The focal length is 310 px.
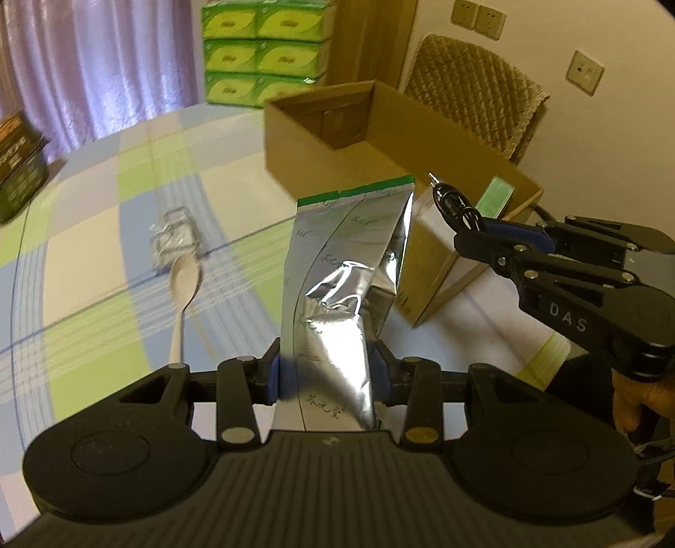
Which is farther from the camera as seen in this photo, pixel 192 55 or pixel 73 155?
pixel 192 55

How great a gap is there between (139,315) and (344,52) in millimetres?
836

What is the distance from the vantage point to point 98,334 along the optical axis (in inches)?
11.51

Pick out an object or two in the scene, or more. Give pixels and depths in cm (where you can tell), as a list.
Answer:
- clear plastic packet (175,243)
- white spoon (182,295): 34.1 cm
- cable (454,202)
- silver foil pouch (346,270): 13.5 cm
- box (338,122): 49.2 cm

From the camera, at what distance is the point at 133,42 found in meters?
0.896

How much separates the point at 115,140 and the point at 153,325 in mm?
490

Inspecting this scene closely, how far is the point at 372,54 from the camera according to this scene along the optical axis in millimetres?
801

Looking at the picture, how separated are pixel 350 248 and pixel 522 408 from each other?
3.88 inches

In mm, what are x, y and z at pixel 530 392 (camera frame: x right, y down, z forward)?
(57, 35, 72)

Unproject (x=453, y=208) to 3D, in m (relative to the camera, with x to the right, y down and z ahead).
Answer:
(0.079, -0.040, 0.190)

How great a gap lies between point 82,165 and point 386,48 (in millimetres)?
904

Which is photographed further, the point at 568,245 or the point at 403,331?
the point at 403,331

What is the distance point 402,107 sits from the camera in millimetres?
457

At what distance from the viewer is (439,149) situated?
44.1 cm

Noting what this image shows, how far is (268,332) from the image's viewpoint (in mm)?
327

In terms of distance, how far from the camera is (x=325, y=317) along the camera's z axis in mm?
125

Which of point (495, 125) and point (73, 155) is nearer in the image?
point (73, 155)

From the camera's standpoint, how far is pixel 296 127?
0.347m
